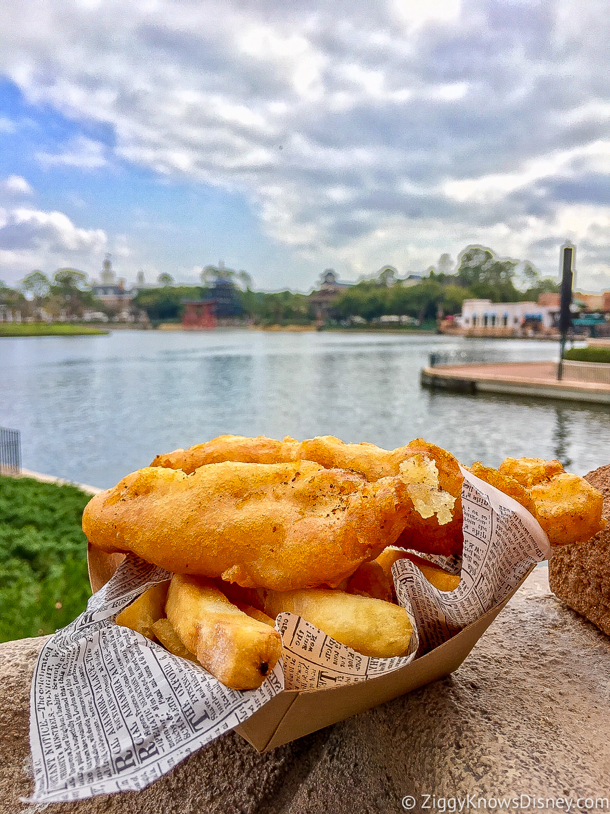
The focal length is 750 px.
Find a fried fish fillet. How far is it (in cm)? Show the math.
Position in the image: (262, 520)
Edges: (83, 527), (451, 511)
Size in pixels = √((451 − 83)² + (527 − 511)²) = 368 px
True size ≈ 16.7 cm
Depth = focal length × true size / size in pixels = 750 × 16.7 / 368 = 34.0 cm
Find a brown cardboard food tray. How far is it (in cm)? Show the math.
Position in the image: (331, 701)
Edges: (93, 590), (451, 671)
Size in pixels = √((451 − 93)² + (671 − 590)²) = 367 px
True size ≈ 16.4 cm
Depth = focal length × true size / size in pixels = 750 × 16.4 / 367 = 33.5 cm
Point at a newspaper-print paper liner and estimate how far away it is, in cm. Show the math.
Position in the image: (182, 706)
Edges: (32, 738), (544, 543)
Size in pixels = √((544 − 32)² + (738 − 543)²) = 548 px
True size ≈ 24.6 cm
Depth = focal length × true size / size in pixels = 750 × 24.6 / 548 = 33.7 cm
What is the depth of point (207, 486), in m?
0.344
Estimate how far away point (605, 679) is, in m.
0.356
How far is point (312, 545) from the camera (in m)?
0.334
